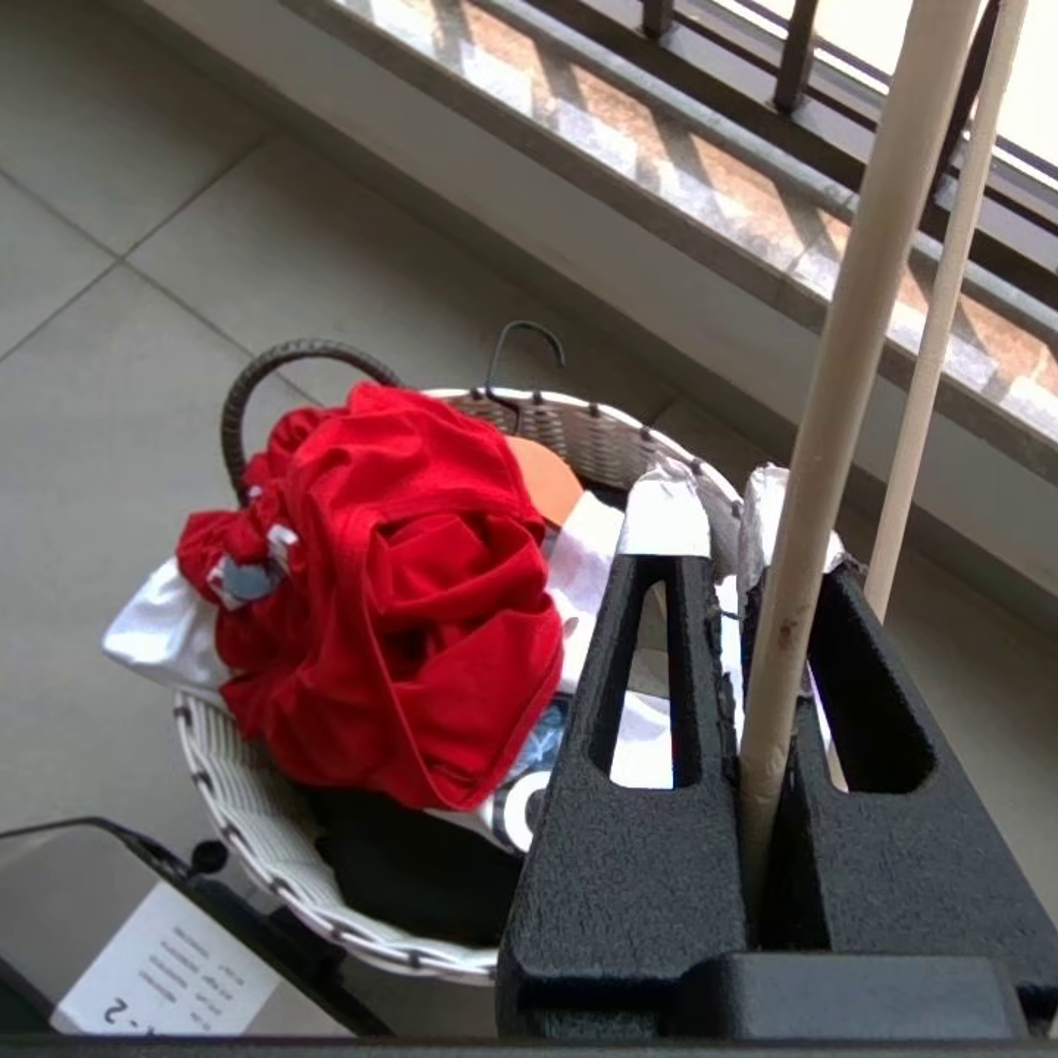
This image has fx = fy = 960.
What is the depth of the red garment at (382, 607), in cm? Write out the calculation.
Actual size: about 18.9 cm
Edge pixels: (227, 660), (541, 553)
Size in the image = sqrt((541 - 227)^2 + (660 - 553)^2) = 332 px
Depth = focal length * actual size / size in the image = 960 * 18.9 / 332 = 54.7 cm
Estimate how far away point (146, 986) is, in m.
0.562
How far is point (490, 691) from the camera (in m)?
0.512
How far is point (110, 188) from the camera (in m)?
1.103
